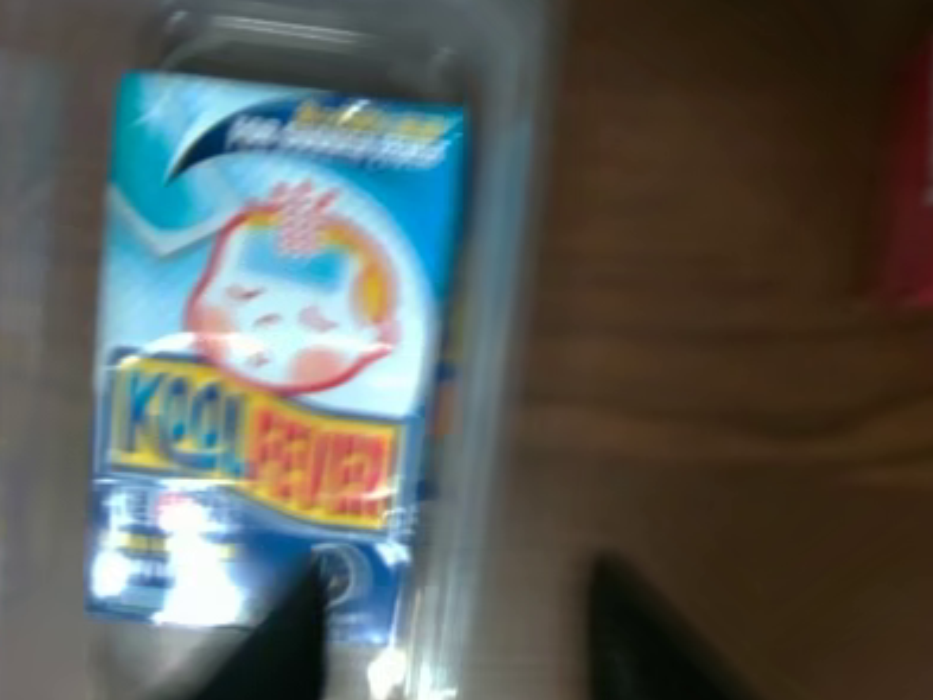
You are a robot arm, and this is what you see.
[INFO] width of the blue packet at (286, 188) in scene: 0.101 metres
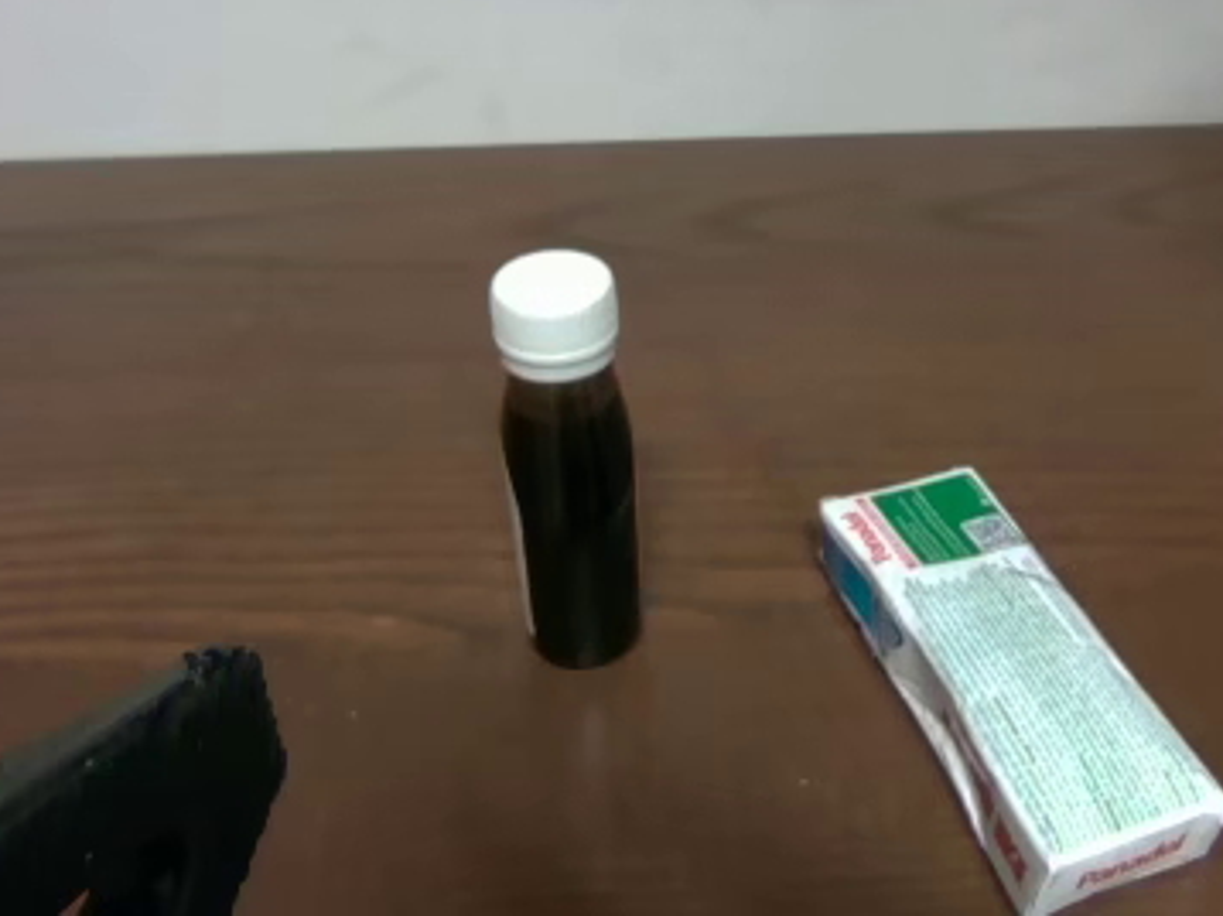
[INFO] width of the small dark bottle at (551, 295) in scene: 0.030 metres
